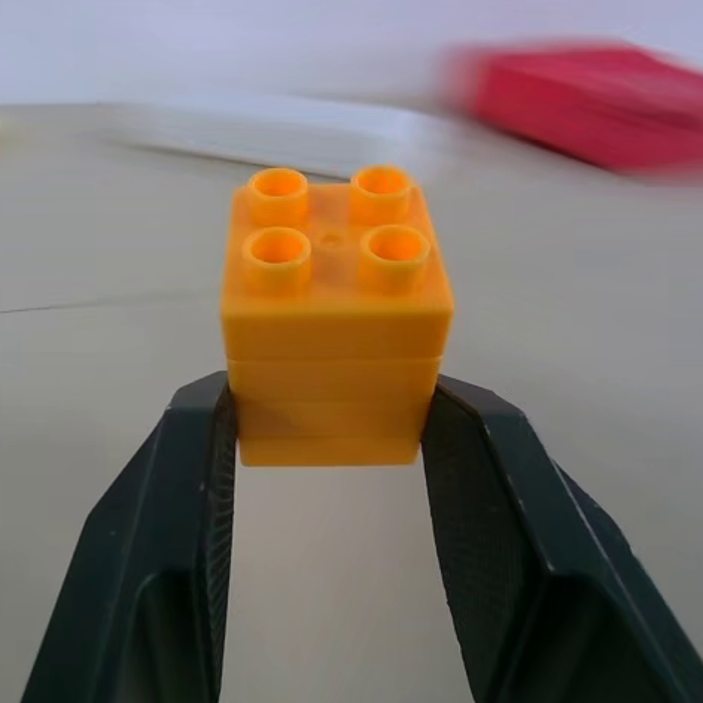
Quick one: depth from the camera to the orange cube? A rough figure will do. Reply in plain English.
3 inches from the camera.
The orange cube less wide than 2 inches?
Yes
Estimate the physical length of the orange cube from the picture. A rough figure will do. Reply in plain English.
I'd say 2 inches.
